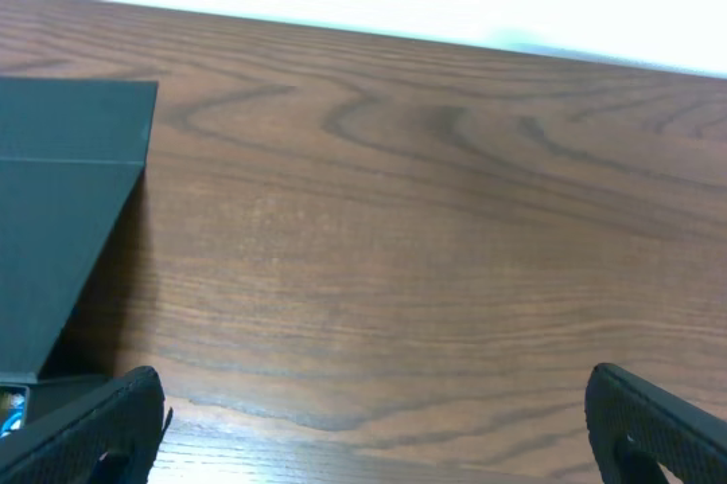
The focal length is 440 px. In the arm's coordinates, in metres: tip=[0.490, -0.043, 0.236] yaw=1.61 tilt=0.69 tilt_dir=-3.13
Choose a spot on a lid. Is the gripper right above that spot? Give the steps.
Lid: at (43, 136)
Where the gripper would land: (360, 369)
Offset right in the picture ≈ -0.270 m
Offset up in the picture ≈ 0.186 m
Picture right, in the arm's axes = (cos(yaw), sin(yaw)) = (cos(1.61), sin(1.61)) = (-0.039, 0.999)
Picture up, in the arm's axes = (-sin(yaw), cos(yaw)) = (-0.999, -0.039)
Move = offset right × picture right + offset up × picture up = -0.270 × (-0.039, 0.999) + 0.186 × (-0.999, -0.039) = (-0.175, -0.277) m
New position = tip + move = (0.490, -0.043) + (-0.175, -0.277) = (0.315, -0.320) m
Distance to move = √((-0.175)² + (-0.277)²) = 0.328 m
Lined up (within 0.02 m)? 0.328 ≥ 0.02, so no
